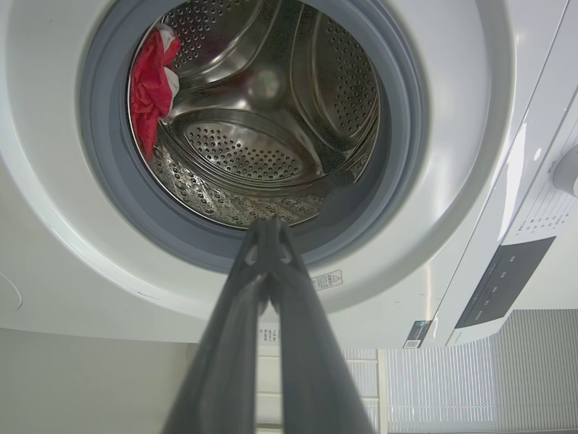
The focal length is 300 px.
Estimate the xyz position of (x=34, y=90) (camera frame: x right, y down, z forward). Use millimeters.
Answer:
(-253, -125, 270)

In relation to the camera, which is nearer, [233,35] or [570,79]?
[570,79]

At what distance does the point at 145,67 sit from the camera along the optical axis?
1.121 ft

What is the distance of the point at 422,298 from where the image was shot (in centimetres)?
40.4

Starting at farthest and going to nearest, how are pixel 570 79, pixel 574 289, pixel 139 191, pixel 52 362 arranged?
pixel 52 362
pixel 574 289
pixel 139 191
pixel 570 79

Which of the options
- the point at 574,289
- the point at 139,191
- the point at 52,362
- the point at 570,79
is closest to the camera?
the point at 570,79

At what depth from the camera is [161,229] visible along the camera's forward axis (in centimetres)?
36.3

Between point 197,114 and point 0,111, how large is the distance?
433 millimetres

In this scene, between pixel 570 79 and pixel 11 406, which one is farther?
pixel 11 406

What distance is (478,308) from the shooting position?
16.85 inches

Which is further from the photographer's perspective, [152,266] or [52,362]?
[52,362]

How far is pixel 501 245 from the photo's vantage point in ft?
1.193

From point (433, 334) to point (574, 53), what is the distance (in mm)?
374

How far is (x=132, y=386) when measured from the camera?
0.993 meters

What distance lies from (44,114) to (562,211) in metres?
0.580

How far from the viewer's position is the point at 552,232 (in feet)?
1.215

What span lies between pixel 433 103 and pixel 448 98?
0.014 m

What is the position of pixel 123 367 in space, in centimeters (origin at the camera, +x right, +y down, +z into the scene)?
(-53.6, 48.7, 93.2)

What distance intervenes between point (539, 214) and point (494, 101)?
0.158 metres

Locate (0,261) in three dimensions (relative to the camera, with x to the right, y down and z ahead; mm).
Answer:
(-389, 61, 371)

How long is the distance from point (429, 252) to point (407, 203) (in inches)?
2.73

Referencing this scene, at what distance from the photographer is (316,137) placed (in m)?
0.704

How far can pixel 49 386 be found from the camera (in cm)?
62.9
